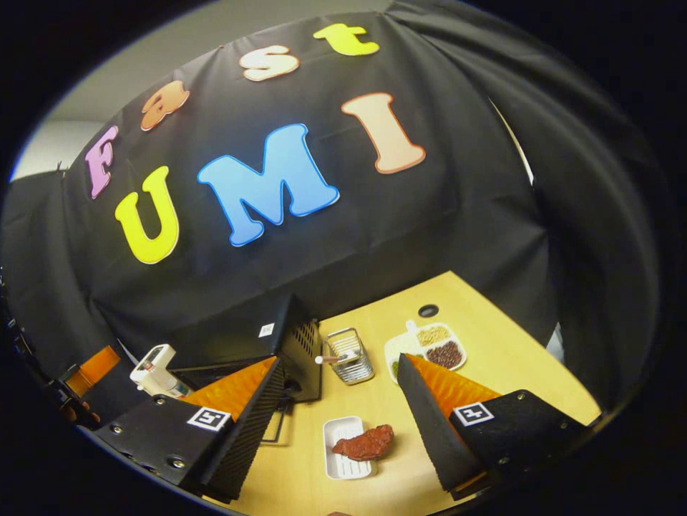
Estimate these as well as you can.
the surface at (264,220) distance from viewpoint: 614 millimetres
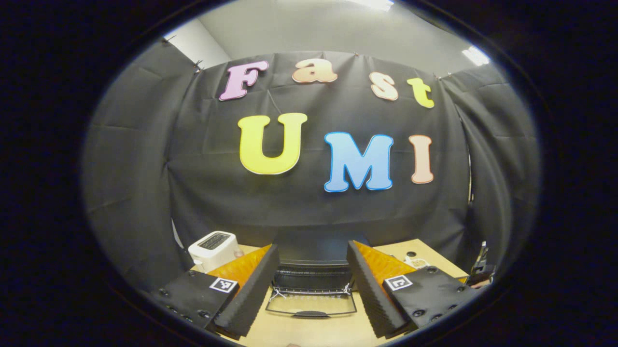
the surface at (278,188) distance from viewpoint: 706 millimetres
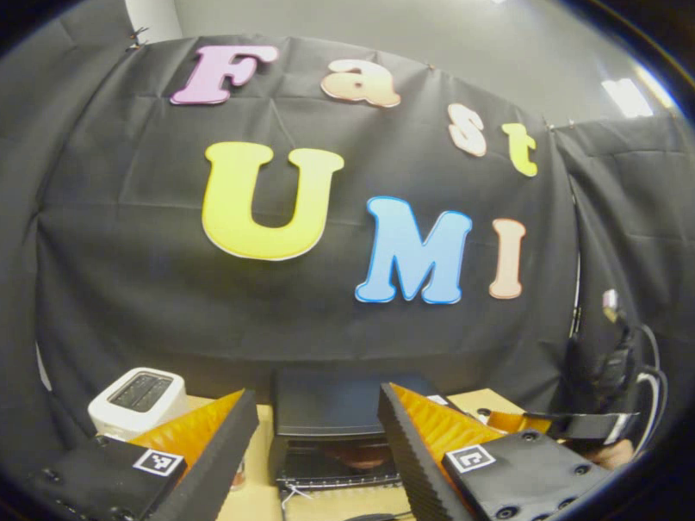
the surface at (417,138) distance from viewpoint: 747 millimetres
